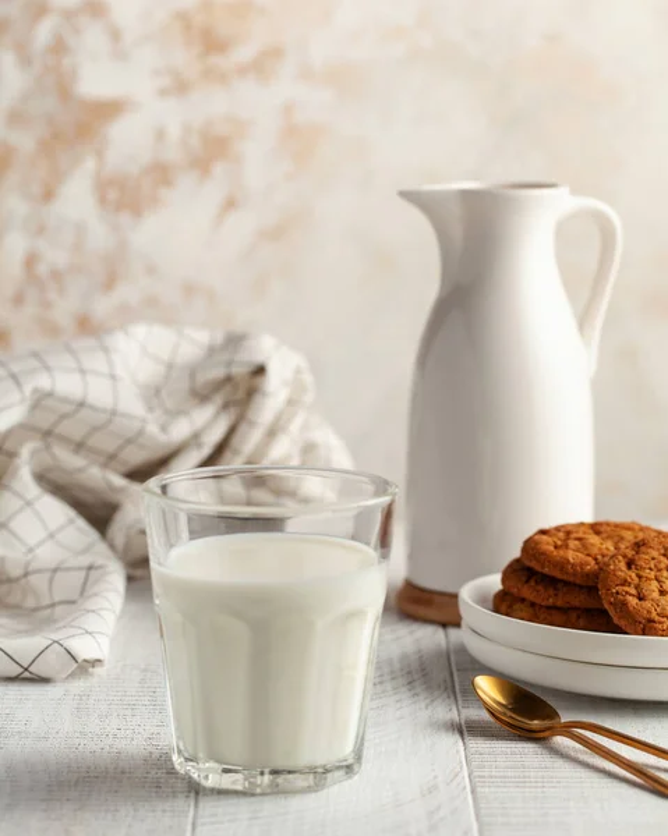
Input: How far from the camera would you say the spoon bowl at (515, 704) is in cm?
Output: 66.5 centimetres.
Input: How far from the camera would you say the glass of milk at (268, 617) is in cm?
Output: 60.0 centimetres.
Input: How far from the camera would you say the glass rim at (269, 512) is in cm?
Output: 60.0 centimetres.
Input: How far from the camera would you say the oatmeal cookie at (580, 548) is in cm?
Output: 70.8 centimetres.
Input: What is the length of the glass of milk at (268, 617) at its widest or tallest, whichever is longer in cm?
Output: 11.0 centimetres or so.
